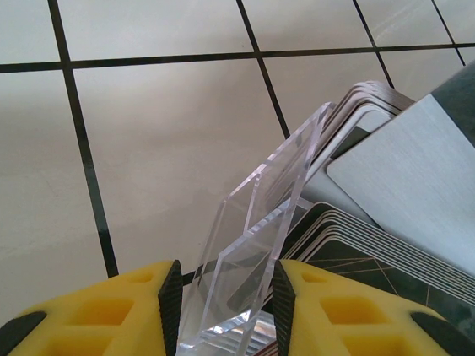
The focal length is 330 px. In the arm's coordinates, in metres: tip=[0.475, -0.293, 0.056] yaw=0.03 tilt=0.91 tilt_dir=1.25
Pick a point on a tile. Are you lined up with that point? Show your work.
Tile: pixel (128, 3)
Spot straight below the gripper: (178, 279)
Offset right in the image ~ -0.033 m
Offset up in the image ~ 0.127 m
Image right, in the arm's axes = (cos(yaw), sin(yaw)) = (cos(0.03), sin(0.03)) = (1.000, 0.030)
Image up, in the arm's axes = (-sin(yaw), cos(yaw)) = (-0.030, 1.000)
Move = offset right * image right + offset up * image up = -0.033 * (1.000, 0.030) + 0.127 * (-0.030, 1.000) = (-0.037, 0.126) m
Goal = tip + move = (0.475, -0.293) + (-0.037, 0.126) = (0.438, -0.167) m
Distance to move = sqrt((-0.037)**2 + 0.126**2) = 0.131 m
Lined up (within 0.02 m)? 0.131 >= 0.02, so no
